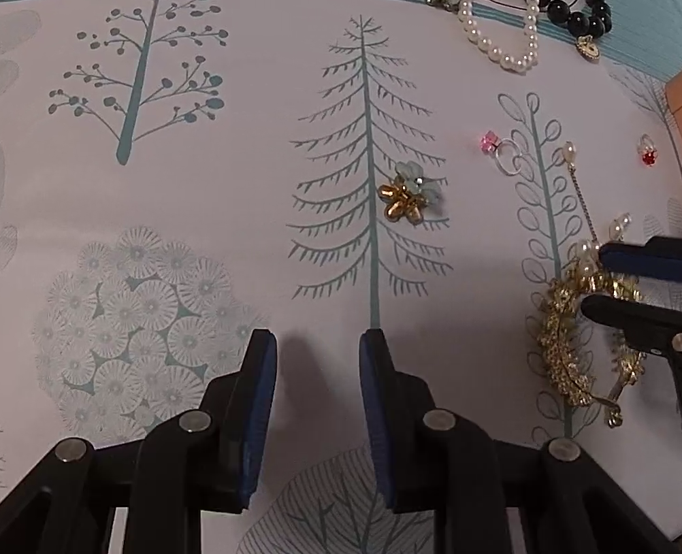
**Question:** From where this photo was taken, how far away is the surface at (344, 269)?
**Answer:** 153 millimeters.

**Question:** Camera distance of the surface at (356, 317)?
**Answer:** 151 millimeters.

**Question:** So how far away from us is the surface at (519, 452) in this picture?
**Answer:** 78 millimeters.

**Question:** please estimate depth for the surface at (66, 281)
**Answer:** 134 millimeters.

**Question:** How far is the surface at (66, 281) to the surface at (8, 17)?
**Answer:** 169 millimeters.

**Question:** From this vantage point, how far off is the surface at (285, 94)?
**Answer:** 162 millimeters.

**Question:** the depth at the surface at (8, 17)?
**Answer:** 145 millimeters.

**Question:** How far are the surface at (544, 129) and the surface at (344, 269) from each other?
**Answer:** 125 millimeters.

